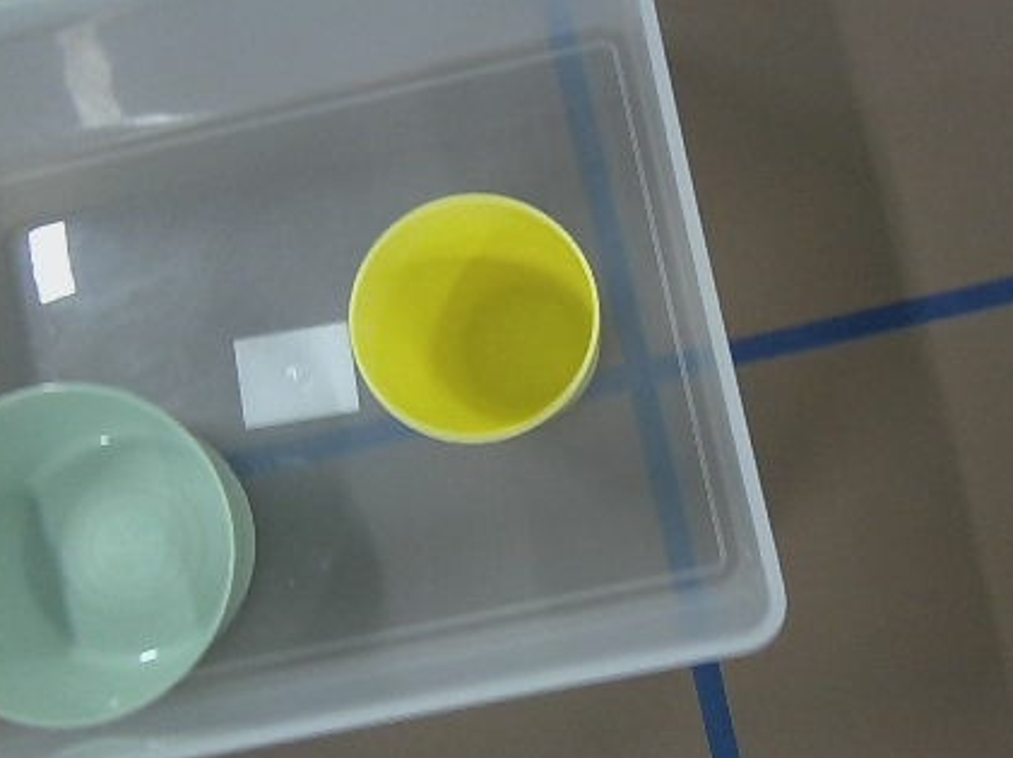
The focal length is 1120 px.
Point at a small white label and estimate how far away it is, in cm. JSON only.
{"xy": [292, 371], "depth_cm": 42.4}
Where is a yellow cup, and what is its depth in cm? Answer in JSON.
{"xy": [475, 304], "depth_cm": 41.6}
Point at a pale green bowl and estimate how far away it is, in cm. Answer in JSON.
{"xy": [73, 533], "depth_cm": 42.2}
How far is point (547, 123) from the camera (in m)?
0.425
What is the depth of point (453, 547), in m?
0.416
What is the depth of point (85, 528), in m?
0.422
